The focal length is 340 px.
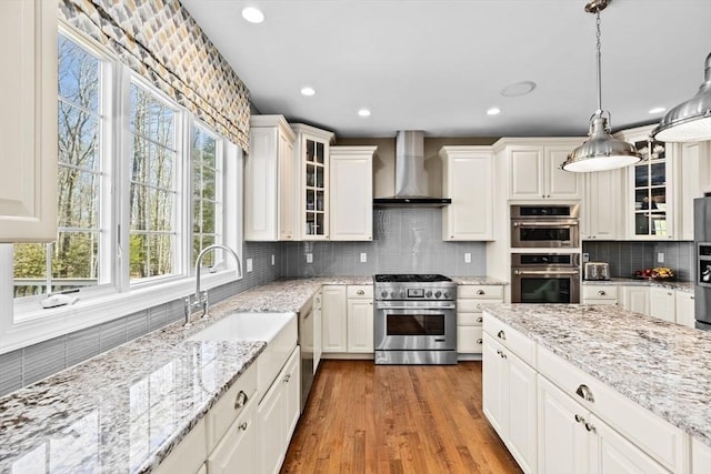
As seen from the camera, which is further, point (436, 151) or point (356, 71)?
point (436, 151)

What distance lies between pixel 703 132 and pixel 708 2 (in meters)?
0.98

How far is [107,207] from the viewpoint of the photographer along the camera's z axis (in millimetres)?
1523

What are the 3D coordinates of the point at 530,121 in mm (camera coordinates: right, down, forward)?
(1903, -1257, 3703)

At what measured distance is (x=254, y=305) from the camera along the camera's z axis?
2.32 meters

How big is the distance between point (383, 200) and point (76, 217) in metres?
2.92

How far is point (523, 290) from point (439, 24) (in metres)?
2.79

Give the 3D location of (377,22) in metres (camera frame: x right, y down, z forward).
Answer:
(0.13, -1.26, 1.99)

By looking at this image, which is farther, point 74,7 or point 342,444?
point 342,444

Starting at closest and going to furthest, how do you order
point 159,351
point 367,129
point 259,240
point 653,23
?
point 159,351
point 653,23
point 259,240
point 367,129

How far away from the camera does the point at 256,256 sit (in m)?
3.34

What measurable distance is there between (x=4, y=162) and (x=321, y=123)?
11.0 ft

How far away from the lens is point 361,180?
13.1 feet

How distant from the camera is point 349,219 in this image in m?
3.99

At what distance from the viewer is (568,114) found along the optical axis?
11.5 ft

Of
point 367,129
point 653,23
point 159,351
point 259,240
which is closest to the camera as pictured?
point 159,351

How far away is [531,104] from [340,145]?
2161 mm

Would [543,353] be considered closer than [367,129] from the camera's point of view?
Yes

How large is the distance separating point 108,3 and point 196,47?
70 centimetres

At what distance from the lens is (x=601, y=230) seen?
3.79m

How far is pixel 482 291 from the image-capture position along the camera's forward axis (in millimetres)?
3703

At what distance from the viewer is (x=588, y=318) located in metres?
1.92

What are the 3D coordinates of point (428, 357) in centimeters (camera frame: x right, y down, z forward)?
(78, 129, 364)
